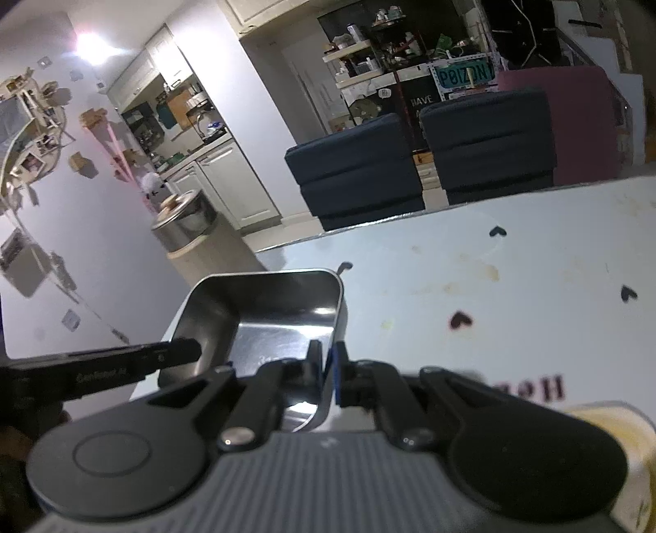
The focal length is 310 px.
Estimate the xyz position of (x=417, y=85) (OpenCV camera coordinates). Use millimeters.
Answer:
(510, -1169, 1457)

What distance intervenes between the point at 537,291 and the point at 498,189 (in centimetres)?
55.5

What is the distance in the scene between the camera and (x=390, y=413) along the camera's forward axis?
0.066 meters

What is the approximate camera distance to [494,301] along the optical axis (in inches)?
12.93

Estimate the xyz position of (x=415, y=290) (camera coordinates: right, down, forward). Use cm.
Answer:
(11.5, 1.2, 39.9)

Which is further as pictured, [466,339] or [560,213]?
[560,213]

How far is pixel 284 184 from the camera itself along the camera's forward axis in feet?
7.029

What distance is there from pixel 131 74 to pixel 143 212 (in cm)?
195.6

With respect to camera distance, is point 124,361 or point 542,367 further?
point 542,367

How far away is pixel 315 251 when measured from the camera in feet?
1.895

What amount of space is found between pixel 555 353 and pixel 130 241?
1251mm

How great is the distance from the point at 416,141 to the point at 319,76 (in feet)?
2.971

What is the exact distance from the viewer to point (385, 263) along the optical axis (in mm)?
466

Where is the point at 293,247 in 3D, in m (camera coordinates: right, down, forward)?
(-0.079, -0.072, 0.624)

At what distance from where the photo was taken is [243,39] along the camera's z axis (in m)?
1.436

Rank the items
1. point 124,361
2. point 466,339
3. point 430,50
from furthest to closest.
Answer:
point 430,50
point 466,339
point 124,361

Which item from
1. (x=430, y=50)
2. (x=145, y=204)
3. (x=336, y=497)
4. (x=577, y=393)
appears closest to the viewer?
(x=336, y=497)

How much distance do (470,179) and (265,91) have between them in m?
1.559

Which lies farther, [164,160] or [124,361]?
[164,160]

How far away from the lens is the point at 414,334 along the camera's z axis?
1.149 ft

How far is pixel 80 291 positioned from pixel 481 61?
2.155 meters

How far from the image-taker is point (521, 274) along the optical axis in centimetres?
33.4

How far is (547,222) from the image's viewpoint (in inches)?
14.50
